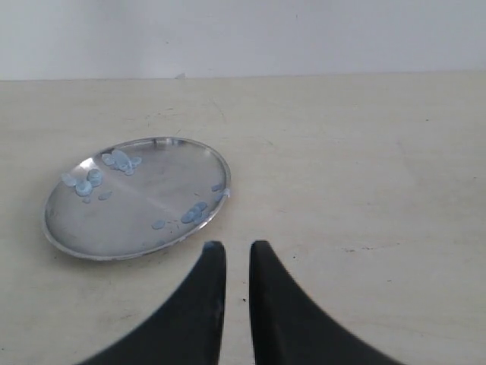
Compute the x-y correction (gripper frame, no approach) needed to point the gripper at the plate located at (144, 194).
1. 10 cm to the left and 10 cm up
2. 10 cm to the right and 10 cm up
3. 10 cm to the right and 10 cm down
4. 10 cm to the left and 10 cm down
4.
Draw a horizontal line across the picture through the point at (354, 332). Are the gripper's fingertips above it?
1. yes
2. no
1.
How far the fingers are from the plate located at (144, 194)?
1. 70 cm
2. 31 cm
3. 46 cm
2.
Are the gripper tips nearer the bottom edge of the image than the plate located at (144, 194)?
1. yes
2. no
1.
